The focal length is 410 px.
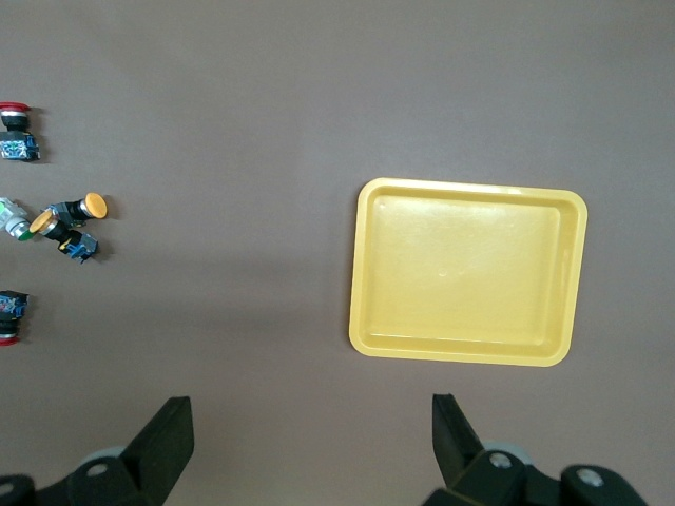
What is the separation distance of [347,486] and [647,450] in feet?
1.59

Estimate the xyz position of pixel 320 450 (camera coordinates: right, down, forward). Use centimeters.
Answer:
(-3.2, 31.6, 65.5)

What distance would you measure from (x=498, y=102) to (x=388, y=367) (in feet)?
1.41

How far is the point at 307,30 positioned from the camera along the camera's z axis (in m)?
0.58

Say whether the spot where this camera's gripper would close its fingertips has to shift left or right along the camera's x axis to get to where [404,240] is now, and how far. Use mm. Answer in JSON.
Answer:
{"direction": "right", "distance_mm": 108}

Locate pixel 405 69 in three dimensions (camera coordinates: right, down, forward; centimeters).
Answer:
(9.5, -26.8, 58.6)

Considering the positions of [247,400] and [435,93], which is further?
[247,400]

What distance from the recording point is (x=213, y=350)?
0.64 m

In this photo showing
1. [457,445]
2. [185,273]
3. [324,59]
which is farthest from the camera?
[185,273]

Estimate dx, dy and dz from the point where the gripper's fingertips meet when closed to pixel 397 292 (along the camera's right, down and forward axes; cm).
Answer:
(9.8, -0.2, 46.1)

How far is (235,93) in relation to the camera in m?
0.59

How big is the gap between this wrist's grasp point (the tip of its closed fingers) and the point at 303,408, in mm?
519

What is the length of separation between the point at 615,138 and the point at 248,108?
1.773 ft

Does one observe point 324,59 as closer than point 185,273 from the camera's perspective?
Yes

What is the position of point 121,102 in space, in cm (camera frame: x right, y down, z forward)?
(-31.9, -22.3, 59.3)

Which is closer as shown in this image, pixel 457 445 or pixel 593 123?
pixel 457 445

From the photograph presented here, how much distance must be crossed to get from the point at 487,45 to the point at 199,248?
0.52m

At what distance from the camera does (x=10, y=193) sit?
1.998 ft

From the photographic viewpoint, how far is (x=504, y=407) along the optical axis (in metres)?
0.64

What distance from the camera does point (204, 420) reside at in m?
0.65

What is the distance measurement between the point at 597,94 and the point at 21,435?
1034 millimetres

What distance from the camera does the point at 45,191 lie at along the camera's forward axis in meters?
0.61

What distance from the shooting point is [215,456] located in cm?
65.7

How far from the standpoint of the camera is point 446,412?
0.13 metres

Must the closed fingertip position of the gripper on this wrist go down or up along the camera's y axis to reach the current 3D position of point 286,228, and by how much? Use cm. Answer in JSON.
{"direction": "up", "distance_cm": 9.9}

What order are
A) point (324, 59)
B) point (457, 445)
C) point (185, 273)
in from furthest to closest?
point (185, 273), point (324, 59), point (457, 445)

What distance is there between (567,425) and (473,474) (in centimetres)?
67.5
